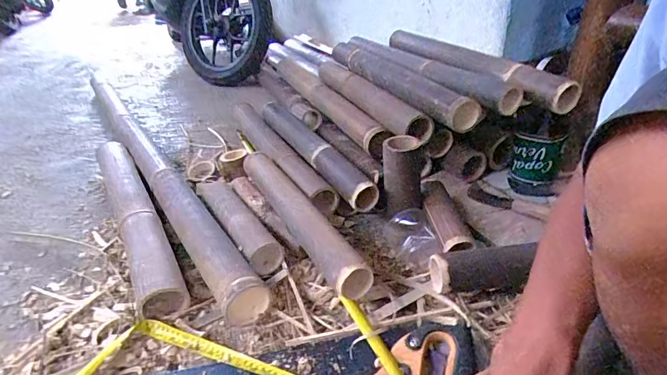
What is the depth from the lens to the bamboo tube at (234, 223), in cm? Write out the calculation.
Opposite edges: (206, 182), (273, 273)
Actual span across the line of sight ≈ 23.5 cm
Apparent span = sqrt((273 - 206)^2 + (273 - 182)^2) = 113 px
Focal length ≈ 400 px
Depth = focal length * actual span / apparent span = 400 * 23.5 / 113 = 83.2 cm
